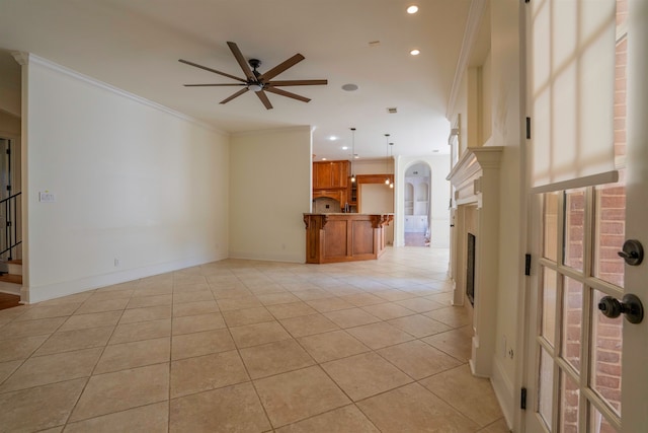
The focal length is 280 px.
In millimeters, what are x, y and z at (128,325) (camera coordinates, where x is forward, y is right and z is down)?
(2842, -1957, 1082)

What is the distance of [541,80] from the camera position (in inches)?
50.7

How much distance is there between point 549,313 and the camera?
1.24 m

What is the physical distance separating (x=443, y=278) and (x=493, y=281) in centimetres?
328

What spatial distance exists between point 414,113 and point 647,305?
529 cm

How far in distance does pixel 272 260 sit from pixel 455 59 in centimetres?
511

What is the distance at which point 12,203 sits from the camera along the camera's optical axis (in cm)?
510

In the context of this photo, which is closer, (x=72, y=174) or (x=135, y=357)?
(x=135, y=357)

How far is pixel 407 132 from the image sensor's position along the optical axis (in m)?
6.74

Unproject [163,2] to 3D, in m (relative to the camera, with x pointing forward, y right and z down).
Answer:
(2.58, -1.46, -1.94)

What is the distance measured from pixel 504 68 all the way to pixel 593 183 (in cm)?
124

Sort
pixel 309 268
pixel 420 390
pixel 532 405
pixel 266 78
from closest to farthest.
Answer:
pixel 532 405 → pixel 420 390 → pixel 266 78 → pixel 309 268

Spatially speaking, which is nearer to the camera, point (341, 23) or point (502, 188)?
point (502, 188)

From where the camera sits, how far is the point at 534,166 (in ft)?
4.48

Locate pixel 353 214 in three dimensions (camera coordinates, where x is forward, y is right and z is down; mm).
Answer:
(6516, 684, -46)

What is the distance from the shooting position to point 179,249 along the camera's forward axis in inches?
222

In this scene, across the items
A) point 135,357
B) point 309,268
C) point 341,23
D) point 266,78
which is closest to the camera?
point 135,357

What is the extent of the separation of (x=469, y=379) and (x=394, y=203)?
8.04 meters

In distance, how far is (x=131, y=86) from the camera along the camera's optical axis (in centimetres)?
432

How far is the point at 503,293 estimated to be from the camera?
1.76 m

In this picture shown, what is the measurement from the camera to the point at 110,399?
1724mm

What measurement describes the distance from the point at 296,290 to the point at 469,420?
9.25ft

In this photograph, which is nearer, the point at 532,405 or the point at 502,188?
the point at 532,405
